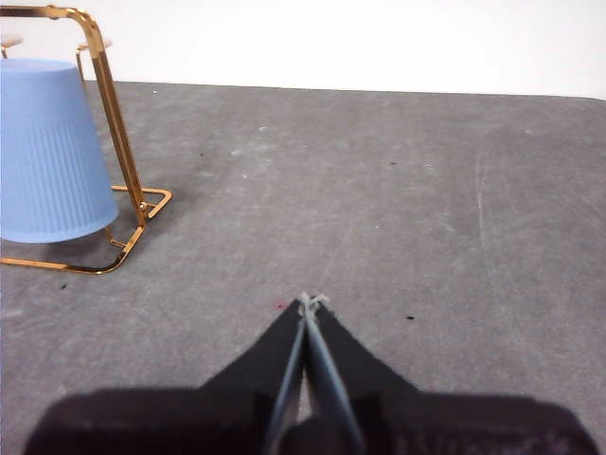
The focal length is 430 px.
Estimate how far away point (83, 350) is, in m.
0.26
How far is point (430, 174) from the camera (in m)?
0.46
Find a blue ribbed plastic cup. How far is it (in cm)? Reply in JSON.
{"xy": [55, 191], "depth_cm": 27.5}
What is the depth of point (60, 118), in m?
0.27
